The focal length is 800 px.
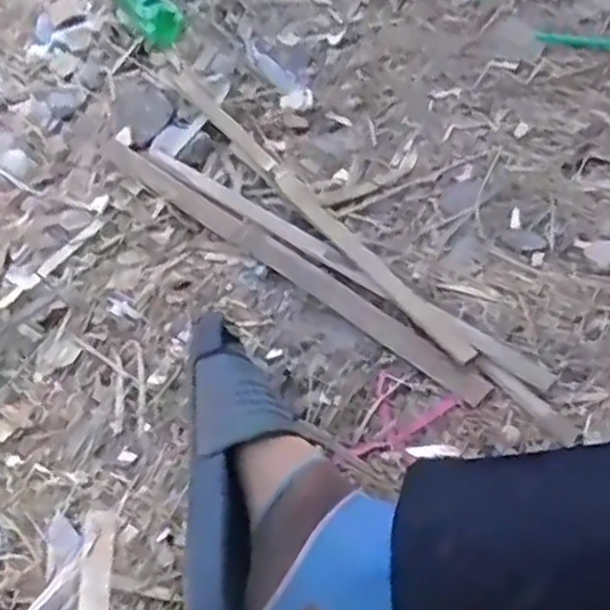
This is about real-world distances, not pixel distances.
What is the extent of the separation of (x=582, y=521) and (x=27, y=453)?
1.492ft

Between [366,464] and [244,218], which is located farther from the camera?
[244,218]

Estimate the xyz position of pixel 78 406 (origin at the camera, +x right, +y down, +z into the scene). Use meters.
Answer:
(-0.197, 0.089, 0.696)

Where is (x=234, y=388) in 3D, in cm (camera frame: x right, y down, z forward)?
(-4.9, 5.9, 55.7)

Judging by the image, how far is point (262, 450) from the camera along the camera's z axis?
0.534 m

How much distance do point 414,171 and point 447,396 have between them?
0.983ft

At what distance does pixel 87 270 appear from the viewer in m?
0.801

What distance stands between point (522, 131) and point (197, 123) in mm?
348

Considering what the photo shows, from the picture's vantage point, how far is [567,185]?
2.503 feet

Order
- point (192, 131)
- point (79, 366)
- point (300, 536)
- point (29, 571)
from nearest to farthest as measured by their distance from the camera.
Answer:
1. point (300, 536)
2. point (29, 571)
3. point (79, 366)
4. point (192, 131)

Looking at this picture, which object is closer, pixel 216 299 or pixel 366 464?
pixel 366 464

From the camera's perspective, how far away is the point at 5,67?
3.419 feet

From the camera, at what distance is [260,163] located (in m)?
0.830

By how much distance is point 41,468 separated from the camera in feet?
2.180

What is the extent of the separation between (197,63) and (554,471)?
0.727 meters

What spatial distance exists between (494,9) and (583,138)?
0.890 feet

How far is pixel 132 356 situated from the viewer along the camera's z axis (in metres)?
0.714

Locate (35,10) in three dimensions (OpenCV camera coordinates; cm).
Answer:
(-36.2, -39.3, 112.5)

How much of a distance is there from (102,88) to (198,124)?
0.154 m

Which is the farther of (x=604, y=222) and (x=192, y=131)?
(x=192, y=131)

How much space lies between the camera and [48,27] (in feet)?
3.608

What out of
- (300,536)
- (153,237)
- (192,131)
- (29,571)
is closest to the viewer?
(300,536)

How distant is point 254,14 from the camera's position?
3.573 feet
